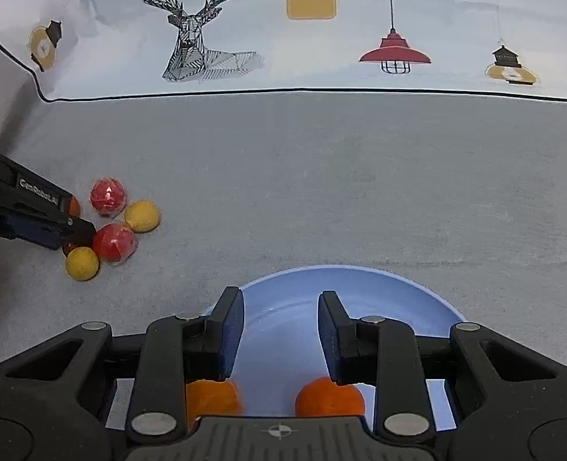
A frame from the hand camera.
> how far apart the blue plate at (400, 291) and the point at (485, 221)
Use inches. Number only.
4.1
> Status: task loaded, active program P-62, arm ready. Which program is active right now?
The active program is P-62.
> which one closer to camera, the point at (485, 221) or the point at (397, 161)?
point at (485, 221)
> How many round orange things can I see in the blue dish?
Two are visible.
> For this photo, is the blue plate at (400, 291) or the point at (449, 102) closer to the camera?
blue plate at (400, 291)
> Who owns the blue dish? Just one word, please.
Unknown
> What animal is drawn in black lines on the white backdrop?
It's a deer with antlers.
